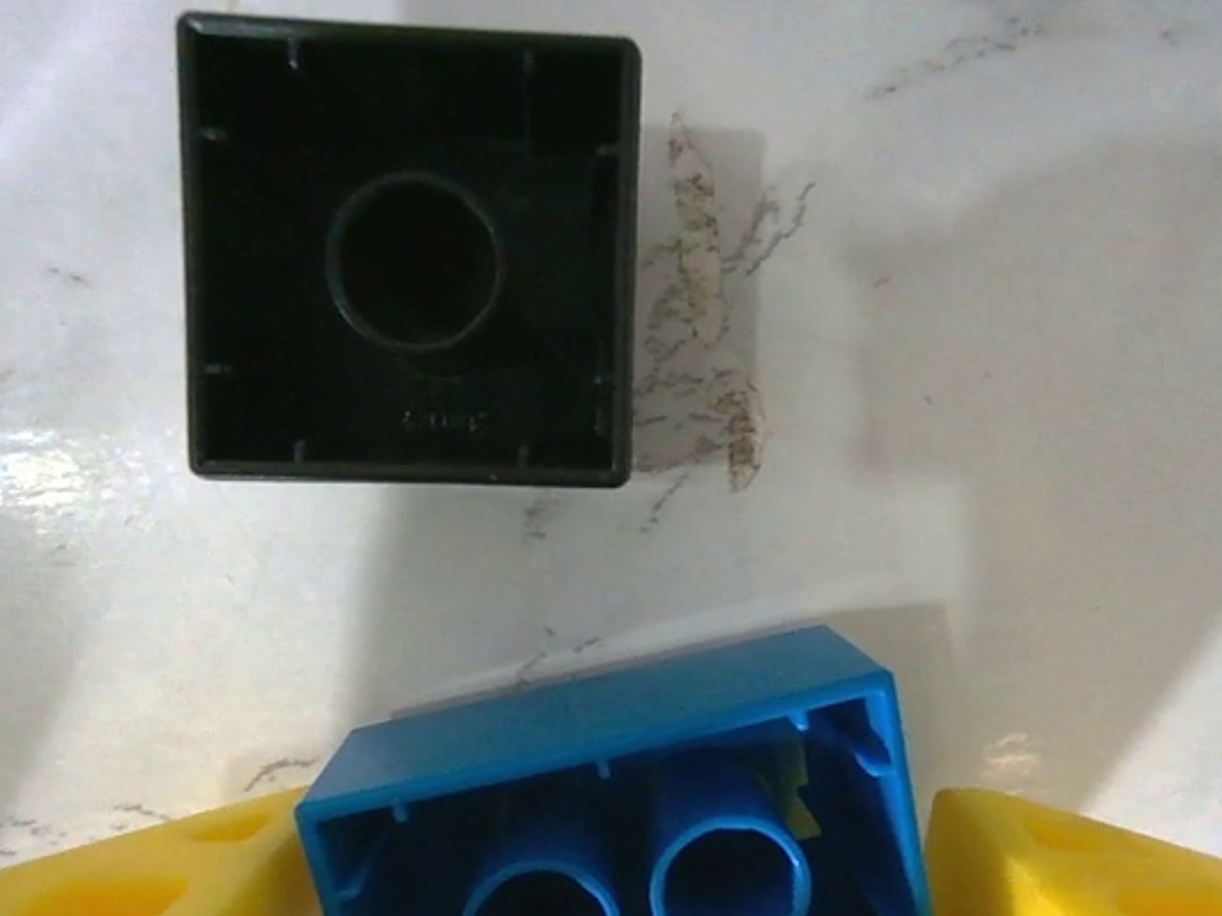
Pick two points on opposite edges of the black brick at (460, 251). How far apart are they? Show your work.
Real size ~ 3.1 cm
Endpoints: (188, 244), (632, 256)
Size in pixels = sqrt((632 - 188)**2 + (256 - 244)**2) = 444 px
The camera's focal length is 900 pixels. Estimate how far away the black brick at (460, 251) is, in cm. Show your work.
Depth = focal length * real size / size in pixels = 900 * 3.1 / 444 = 6.3 cm
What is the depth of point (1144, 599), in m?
0.096
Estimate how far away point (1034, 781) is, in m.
0.098
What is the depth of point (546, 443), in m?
0.066
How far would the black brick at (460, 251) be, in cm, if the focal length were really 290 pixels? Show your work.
Depth = focal length * real size / size in pixels = 290 * 3.1 / 444 = 2.0 cm
